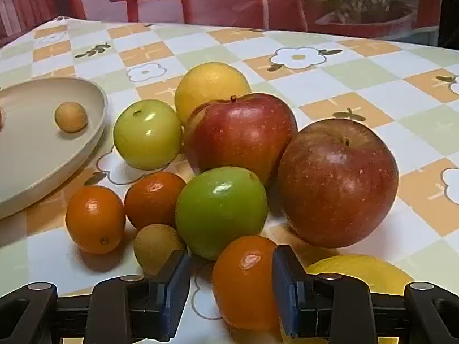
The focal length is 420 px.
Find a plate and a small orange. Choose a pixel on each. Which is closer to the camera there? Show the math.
Plate: pixel (25, 161), depth ~ 31.0 cm
Small orange: pixel (245, 283), depth ~ 17.3 cm
Comparison: 17.3 < 31.0
Answer: small orange
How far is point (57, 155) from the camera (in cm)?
31.0
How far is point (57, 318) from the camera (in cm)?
8.4
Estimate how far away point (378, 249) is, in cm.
21.2
